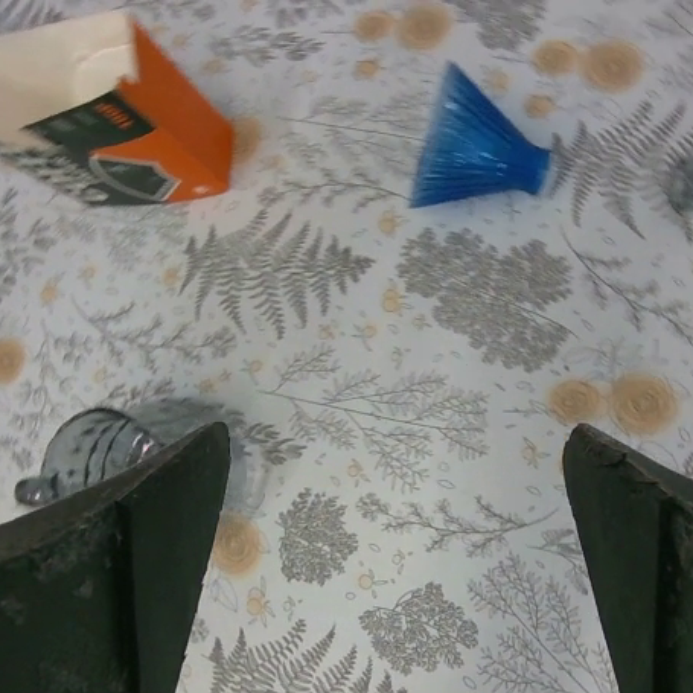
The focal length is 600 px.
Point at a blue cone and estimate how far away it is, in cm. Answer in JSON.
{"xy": [474, 156], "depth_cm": 38.9}
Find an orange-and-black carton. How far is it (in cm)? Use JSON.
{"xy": [44, 121], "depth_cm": 35.9}
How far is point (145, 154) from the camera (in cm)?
40.8
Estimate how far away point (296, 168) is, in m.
0.461
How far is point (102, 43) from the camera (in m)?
0.369
